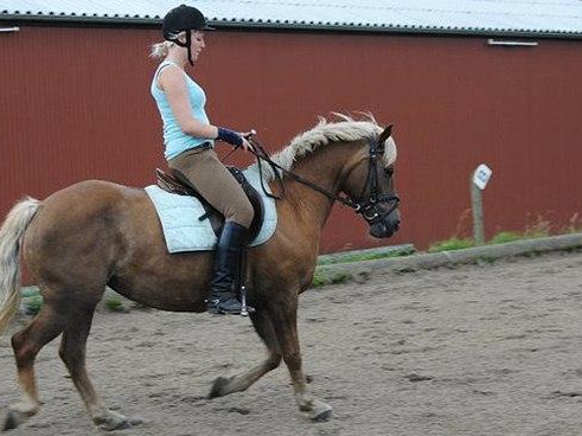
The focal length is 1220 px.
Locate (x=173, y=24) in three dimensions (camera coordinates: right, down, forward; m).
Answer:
(-0.65, -1.07, 6.78)

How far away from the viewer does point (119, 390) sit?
25.8 ft

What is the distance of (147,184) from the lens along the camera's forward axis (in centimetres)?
1436

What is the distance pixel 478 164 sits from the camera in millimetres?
18010

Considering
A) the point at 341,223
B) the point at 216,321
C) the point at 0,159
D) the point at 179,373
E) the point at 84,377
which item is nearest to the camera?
the point at 84,377

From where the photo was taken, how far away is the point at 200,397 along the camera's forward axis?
25.1 ft

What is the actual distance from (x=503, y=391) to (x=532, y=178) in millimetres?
11789

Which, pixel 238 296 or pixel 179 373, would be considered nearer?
pixel 238 296

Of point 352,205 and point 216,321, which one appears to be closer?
point 352,205

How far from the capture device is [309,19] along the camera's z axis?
16.1 metres

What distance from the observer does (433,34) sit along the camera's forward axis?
17.4m

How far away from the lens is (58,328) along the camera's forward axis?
6701mm

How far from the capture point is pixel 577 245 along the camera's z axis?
13476 millimetres

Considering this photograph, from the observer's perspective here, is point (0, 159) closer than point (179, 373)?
No

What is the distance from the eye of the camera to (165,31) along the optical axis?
682 centimetres

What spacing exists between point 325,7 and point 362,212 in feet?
33.2

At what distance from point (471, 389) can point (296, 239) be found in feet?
5.04

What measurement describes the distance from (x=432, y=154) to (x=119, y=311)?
803cm

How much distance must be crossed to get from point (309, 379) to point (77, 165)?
22.2 feet

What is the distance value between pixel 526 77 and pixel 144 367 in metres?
11.8

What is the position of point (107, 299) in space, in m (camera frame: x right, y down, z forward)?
(-1.56, 0.69, 10.41)

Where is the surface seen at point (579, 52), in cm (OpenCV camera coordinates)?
(463, -266, 1972)

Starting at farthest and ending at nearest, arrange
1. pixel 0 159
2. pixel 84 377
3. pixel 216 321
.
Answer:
pixel 0 159, pixel 216 321, pixel 84 377
